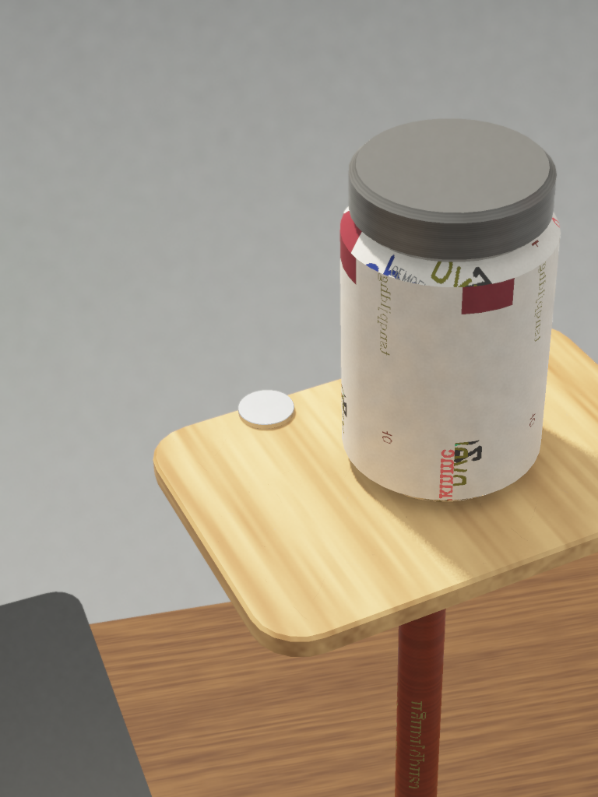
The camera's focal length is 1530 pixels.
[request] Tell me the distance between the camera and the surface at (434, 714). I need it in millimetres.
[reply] 532 mm.
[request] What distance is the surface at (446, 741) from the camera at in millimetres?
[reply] 681 mm.
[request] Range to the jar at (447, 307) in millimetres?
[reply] 405 mm.
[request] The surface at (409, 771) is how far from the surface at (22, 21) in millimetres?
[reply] 2988 mm.
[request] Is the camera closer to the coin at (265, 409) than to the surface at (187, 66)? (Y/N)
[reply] Y.
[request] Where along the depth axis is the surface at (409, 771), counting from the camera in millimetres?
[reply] 550 mm.
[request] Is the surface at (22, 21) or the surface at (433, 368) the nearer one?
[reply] The surface at (433, 368).
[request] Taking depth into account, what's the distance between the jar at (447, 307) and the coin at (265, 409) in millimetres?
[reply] 102 mm.
